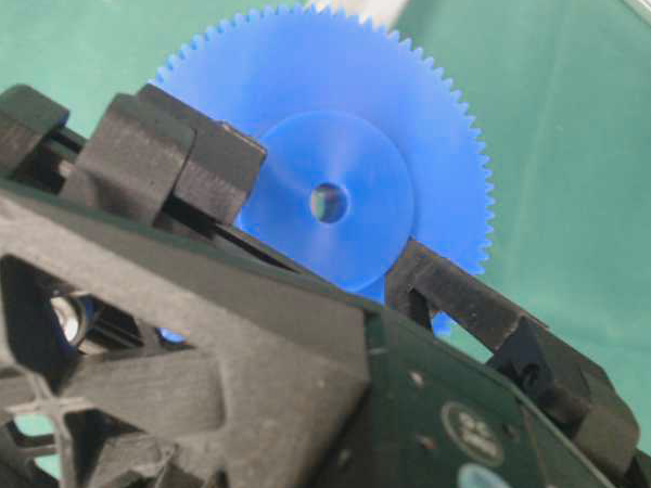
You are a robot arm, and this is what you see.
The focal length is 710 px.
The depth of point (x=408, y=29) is 0.29 m.
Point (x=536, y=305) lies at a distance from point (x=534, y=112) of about 0.08 m.
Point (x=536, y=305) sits 0.31 m from the camera.
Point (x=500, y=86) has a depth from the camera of 0.29 m.
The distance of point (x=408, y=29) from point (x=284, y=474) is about 0.23 m.
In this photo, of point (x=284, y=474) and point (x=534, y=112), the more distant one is point (x=534, y=112).
